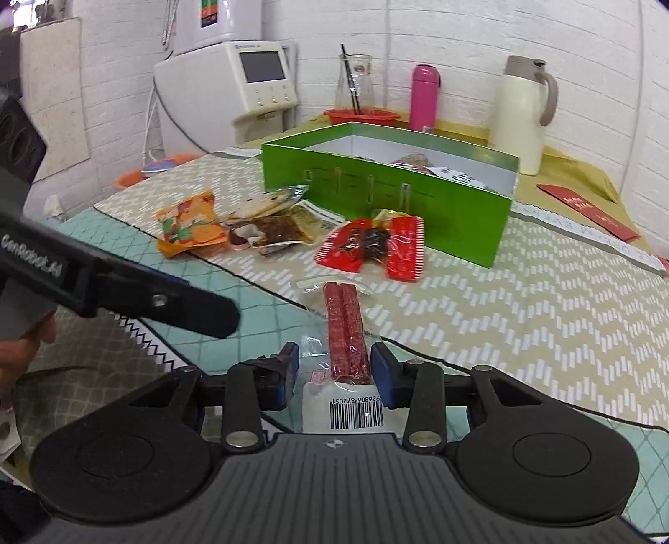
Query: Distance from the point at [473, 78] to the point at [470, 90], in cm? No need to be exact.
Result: About 3 cm
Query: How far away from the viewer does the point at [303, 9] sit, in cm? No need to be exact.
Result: About 67 cm
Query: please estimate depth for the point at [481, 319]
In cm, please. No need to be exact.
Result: About 20 cm
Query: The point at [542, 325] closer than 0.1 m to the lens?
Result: No
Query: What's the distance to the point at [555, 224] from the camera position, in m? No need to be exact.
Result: About 0.34 m
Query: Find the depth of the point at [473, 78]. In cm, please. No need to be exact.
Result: About 59 cm
